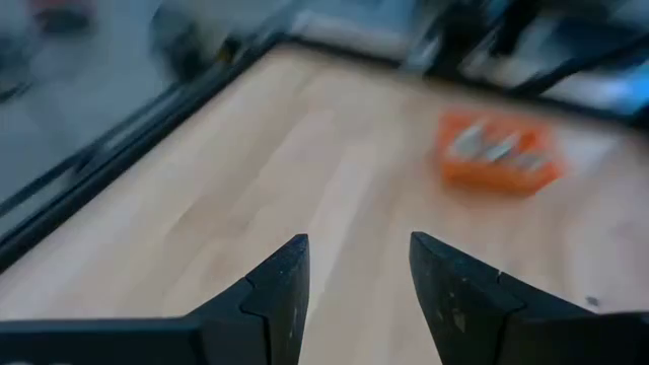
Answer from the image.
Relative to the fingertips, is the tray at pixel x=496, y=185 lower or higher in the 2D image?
Higher
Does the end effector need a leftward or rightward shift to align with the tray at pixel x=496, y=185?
Right
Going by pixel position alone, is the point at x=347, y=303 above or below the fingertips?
Below
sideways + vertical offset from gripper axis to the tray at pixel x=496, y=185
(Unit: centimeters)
Right 22.1 centimetres, down 9.7 centimetres
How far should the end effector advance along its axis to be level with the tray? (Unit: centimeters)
32.7 centimetres
